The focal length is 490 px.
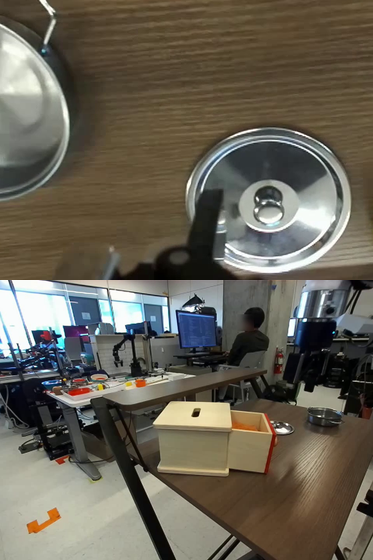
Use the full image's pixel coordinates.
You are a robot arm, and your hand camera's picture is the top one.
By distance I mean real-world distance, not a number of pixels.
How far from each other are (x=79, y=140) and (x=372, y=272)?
0.201m

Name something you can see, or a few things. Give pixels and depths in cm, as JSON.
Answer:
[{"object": "metal lid", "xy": [270, 202], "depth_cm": 29.4}, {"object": "table", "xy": [317, 24], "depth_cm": 25.2}]

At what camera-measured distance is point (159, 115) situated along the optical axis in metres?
0.288

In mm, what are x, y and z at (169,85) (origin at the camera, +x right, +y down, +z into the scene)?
(-8, -30, 281)

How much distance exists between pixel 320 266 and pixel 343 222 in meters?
0.039

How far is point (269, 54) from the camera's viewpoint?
10.37 inches

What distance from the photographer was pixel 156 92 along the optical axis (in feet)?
0.930

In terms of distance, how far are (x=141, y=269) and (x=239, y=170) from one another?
0.576 ft

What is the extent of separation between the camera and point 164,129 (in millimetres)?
291

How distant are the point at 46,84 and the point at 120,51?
0.046m

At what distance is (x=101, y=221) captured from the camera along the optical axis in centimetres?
32.3

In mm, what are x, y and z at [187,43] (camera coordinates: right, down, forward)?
(1, -51, 269)

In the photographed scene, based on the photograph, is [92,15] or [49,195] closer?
[92,15]

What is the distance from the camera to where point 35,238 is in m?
0.336

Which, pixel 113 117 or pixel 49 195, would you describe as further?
pixel 49 195

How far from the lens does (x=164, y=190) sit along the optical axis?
30.7 cm

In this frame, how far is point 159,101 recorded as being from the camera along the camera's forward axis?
285 mm

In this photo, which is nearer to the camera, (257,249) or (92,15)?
(92,15)
